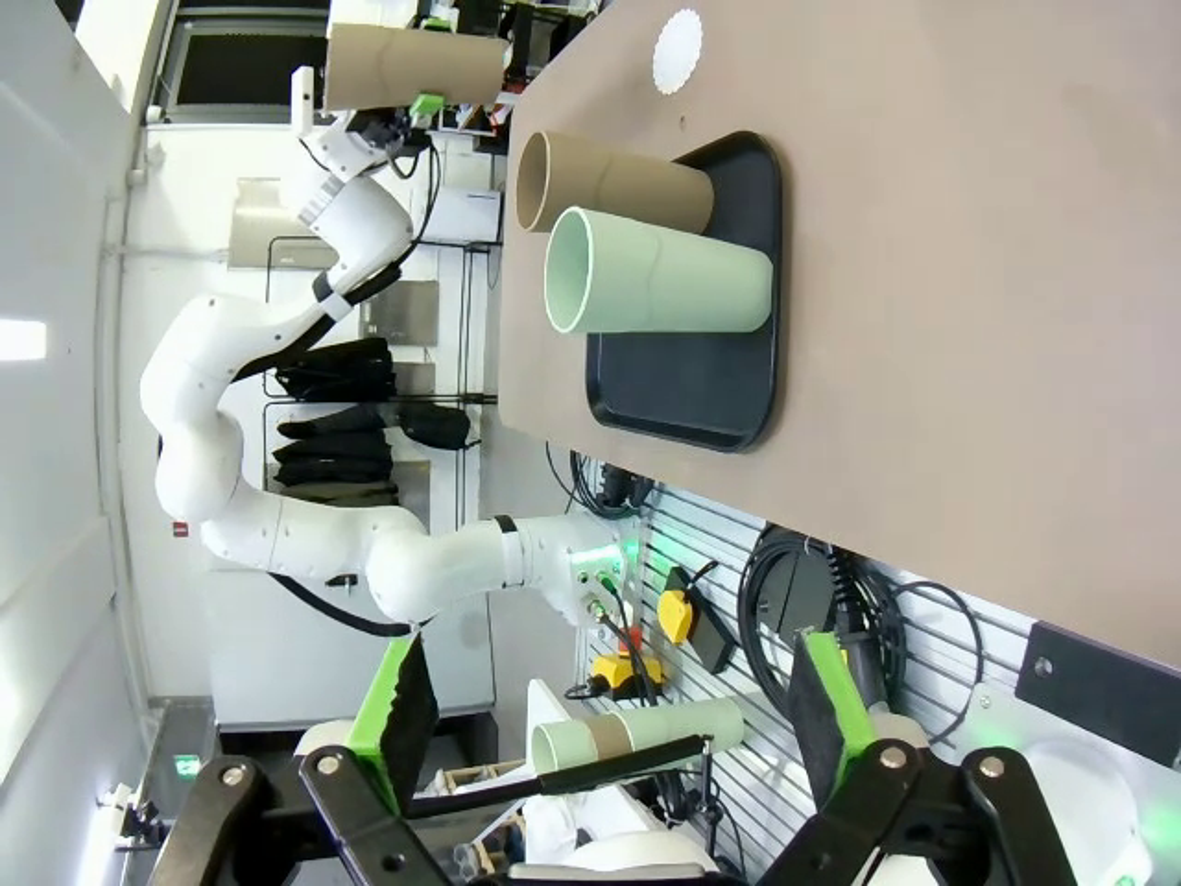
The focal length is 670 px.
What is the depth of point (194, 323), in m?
0.678
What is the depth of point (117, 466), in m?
3.434
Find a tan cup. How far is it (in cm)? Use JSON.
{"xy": [567, 170], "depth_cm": 48.1}
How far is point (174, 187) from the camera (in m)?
3.436
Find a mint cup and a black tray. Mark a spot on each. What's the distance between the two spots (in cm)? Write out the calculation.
Mint cup: at (620, 275), depth ≈ 41.9 cm
Black tray: at (698, 388), depth ≈ 58.9 cm
Difference in the image plane ≈ 9.3 cm
Depth difference = 58.9 − 41.9 = 17.0 cm
Total distance = √(difference in the image plane² + depth difference²) = √(9.3² + 17.0²) = 19.4 cm
